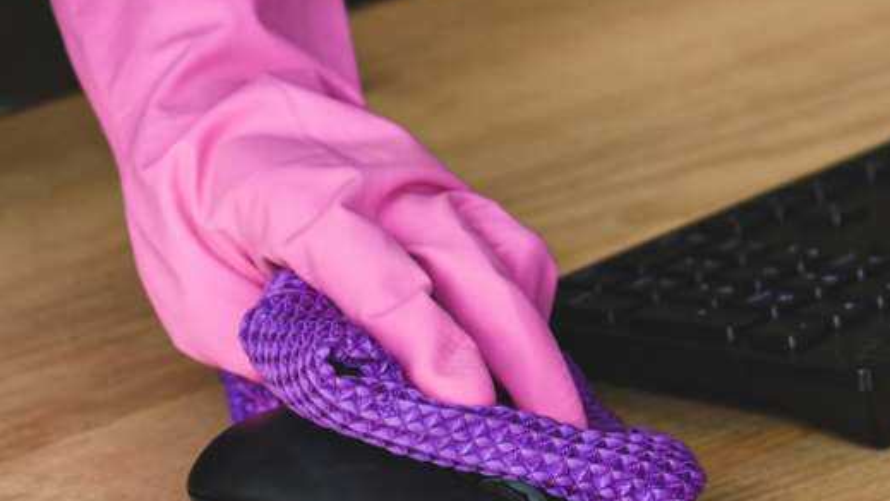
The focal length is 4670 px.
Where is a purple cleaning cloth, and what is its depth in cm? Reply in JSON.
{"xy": [455, 433], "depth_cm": 117.7}
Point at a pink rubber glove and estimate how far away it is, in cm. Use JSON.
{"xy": [259, 93], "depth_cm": 134.5}
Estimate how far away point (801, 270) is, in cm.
132.9
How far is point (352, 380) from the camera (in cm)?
119.9
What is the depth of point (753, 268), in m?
1.332
